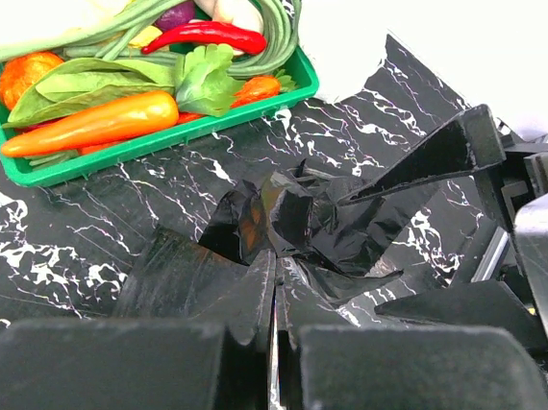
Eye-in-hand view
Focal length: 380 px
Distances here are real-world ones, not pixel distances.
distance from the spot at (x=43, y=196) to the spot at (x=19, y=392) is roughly 46.6 cm
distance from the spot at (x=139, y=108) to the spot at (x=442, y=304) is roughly 34.7 cm
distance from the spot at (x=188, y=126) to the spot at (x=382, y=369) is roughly 42.5 cm
